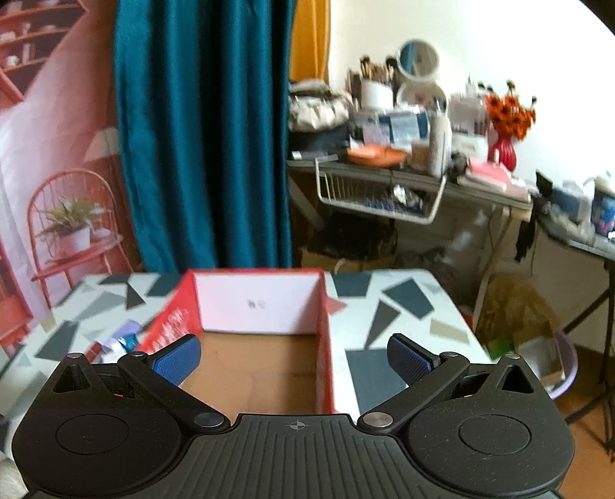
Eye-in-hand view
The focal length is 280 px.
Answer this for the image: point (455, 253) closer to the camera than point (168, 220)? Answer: no
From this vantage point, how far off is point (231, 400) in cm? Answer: 36.1 cm
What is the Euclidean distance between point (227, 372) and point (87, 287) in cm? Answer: 52.5 cm
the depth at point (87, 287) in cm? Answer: 62.4 cm
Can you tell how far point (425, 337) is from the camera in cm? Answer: 47.2 cm
